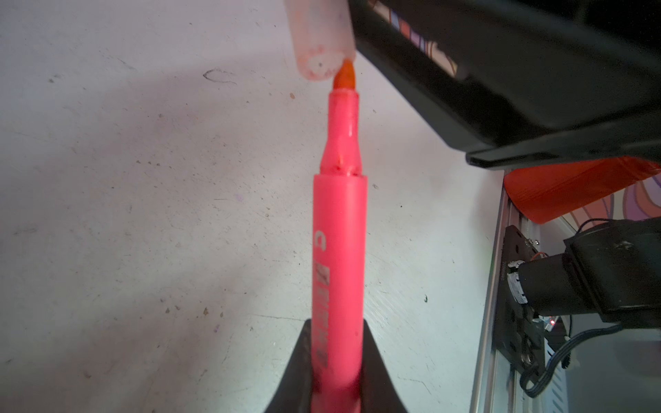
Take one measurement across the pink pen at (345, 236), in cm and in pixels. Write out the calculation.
True span ≈ 1.4 cm
Edge pixels: (313, 236), (365, 237)
Span in the image = √((365 − 313)² + (237 − 236)²) = 52 px
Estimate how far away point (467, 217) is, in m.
0.333
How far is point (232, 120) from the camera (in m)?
0.213
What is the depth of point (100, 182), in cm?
14.7
